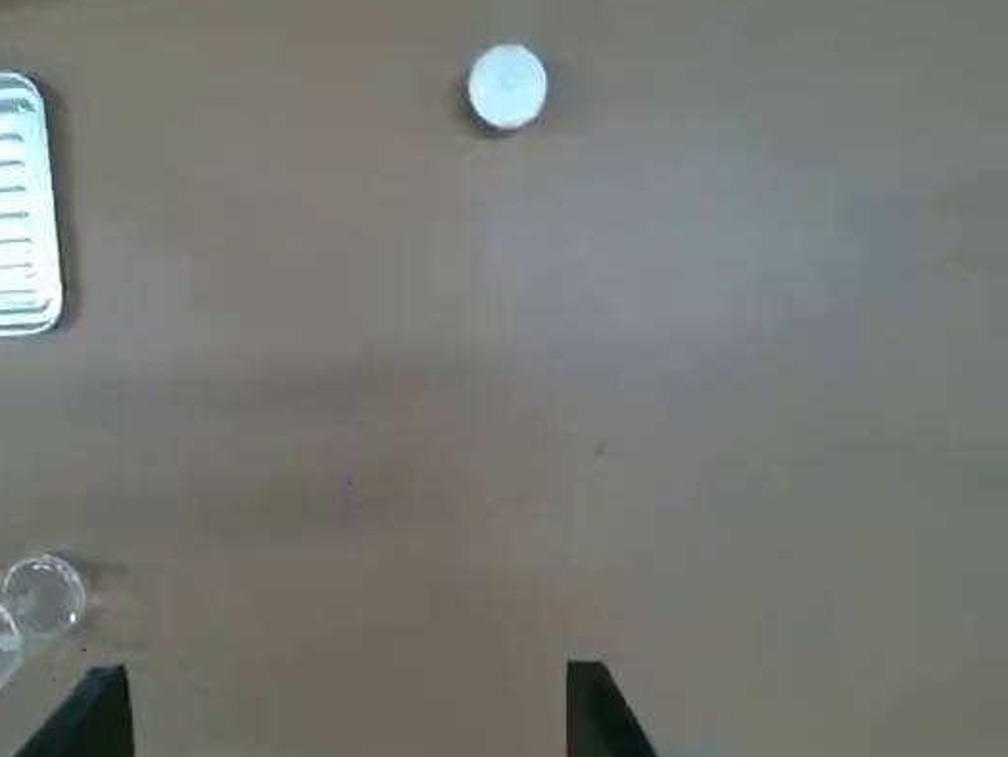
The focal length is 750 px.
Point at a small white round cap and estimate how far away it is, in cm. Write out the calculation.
Position in the image: (507, 89)
Edge pixels: (506, 45), (506, 131)
Apparent size = 131 - 45 = 86 px
Physical size ~ 5.5 cm
Distance from the camera = focal length * physical size / apparent size = 750 * 5.5 / 86 = 48.0 cm
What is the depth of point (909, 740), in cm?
54.3
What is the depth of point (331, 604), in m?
0.592
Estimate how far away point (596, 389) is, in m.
0.542
